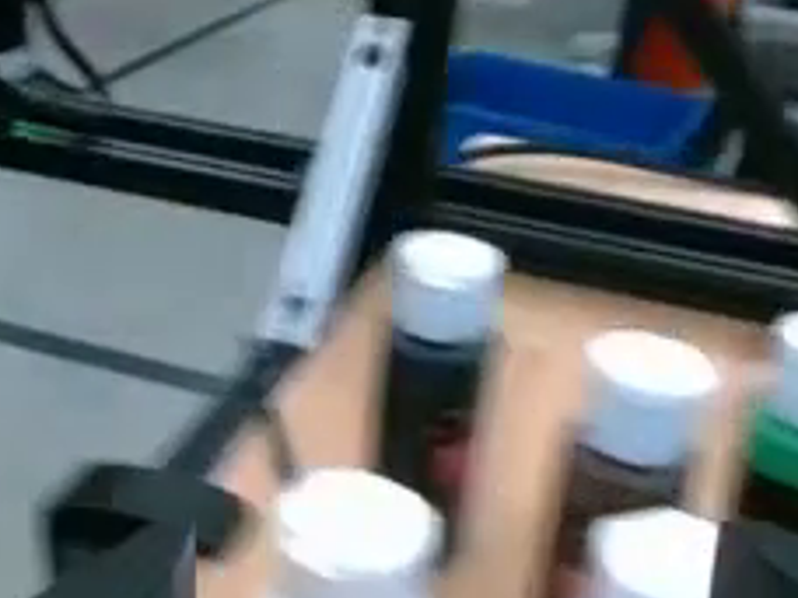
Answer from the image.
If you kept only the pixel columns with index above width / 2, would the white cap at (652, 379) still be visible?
Yes.
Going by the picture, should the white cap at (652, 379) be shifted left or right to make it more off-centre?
Right.
